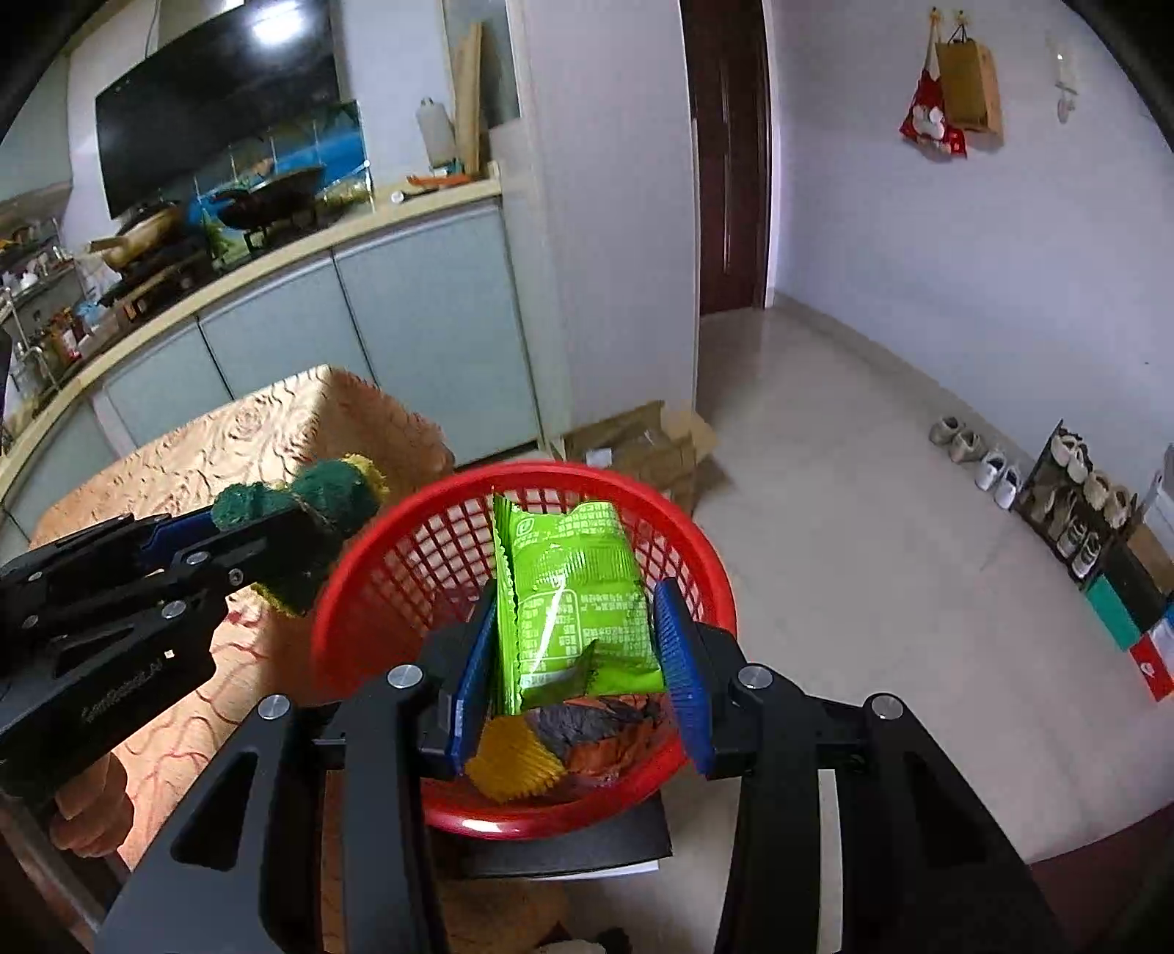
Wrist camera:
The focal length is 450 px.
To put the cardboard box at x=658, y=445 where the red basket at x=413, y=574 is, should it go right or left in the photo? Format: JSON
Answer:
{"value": "left"}
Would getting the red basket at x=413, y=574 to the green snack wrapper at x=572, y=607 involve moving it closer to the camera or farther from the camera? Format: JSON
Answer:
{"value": "closer"}
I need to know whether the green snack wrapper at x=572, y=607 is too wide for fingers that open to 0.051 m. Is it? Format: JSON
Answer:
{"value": false}
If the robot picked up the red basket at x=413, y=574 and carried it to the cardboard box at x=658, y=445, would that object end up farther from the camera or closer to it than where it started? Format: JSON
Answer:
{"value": "farther"}
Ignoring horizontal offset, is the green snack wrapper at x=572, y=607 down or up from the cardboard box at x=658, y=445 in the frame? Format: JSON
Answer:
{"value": "down"}
